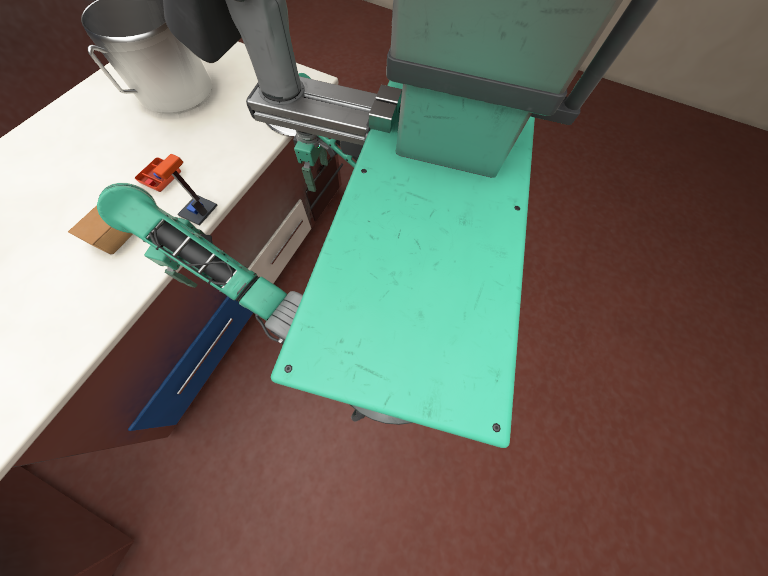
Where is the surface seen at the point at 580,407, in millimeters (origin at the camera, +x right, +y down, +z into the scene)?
(1264, 769, 1767)

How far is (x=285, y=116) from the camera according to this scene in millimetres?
308

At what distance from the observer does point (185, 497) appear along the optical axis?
1495 mm

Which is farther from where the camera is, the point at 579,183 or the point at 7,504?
the point at 579,183

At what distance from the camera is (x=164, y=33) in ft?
3.73

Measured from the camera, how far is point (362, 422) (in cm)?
167.4

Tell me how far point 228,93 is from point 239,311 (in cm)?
117.4

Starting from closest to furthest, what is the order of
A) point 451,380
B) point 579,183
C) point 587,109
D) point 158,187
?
point 451,380 < point 158,187 < point 579,183 < point 587,109

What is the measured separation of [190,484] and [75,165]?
66.42 inches

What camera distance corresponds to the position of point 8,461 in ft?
2.70

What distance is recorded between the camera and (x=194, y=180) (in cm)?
123.0

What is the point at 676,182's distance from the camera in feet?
8.34

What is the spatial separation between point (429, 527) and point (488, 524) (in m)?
0.33

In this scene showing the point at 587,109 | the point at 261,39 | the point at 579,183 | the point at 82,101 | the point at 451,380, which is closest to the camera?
the point at 451,380

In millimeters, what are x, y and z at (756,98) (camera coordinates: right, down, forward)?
(3694, -1879, 2725)

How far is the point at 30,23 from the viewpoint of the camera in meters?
2.04

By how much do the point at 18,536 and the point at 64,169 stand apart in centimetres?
156.4

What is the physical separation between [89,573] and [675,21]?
557.8 centimetres

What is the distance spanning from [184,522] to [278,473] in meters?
0.51

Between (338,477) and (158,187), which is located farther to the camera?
(338,477)

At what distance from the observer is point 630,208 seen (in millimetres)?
2400

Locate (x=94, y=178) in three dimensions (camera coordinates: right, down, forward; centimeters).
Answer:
(-127.2, -48.1, 120.7)
